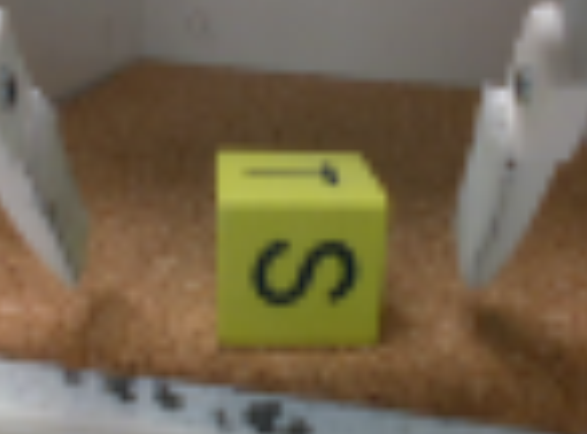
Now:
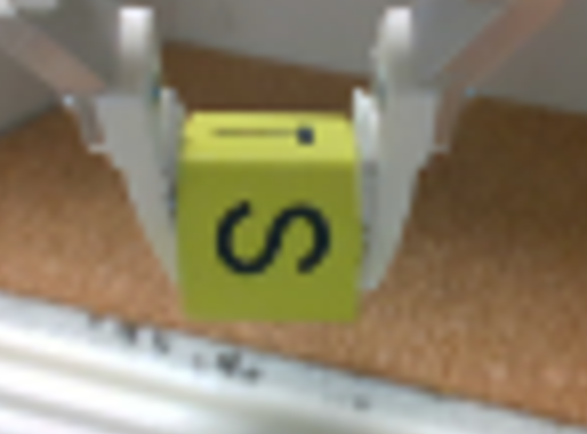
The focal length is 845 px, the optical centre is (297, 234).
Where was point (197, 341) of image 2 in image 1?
[215, 390]
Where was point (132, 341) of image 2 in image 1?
[128, 399]
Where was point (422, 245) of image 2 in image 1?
hidden
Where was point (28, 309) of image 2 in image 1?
out of view
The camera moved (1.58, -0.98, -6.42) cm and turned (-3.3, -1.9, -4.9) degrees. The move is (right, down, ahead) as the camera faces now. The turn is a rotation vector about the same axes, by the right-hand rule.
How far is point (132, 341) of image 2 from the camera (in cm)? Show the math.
Same point in image 1: (128, 399)
Lens distortion: small
With the camera's turn undone = (128, 399) rotated by (3.3, 1.9, 4.9) degrees = (147, 335)
Parallax in x = 147 - 132 = 15 px
Pixels from centre = 147 - 297 = -150 px
Depth = (focal length × move right - pixels from centre × move ahead) / parallax = (845 × 1.58 - (-150) × (-6.42)) / 15 = (1335.1 - 963) / 15 = 372.1 / 15 = 24.8 cm
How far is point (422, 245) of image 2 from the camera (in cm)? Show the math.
Same point in image 1: hidden, so can't triangulate
Depth by eye ≈ 30.4 cm
